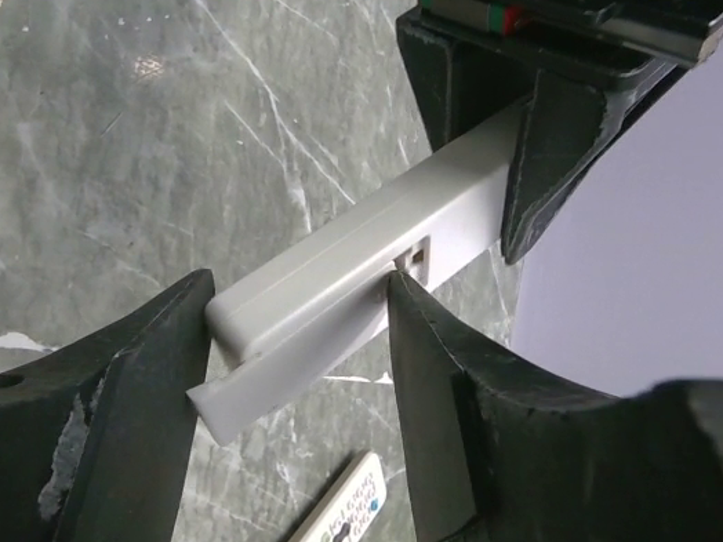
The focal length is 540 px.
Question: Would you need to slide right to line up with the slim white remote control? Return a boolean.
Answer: true

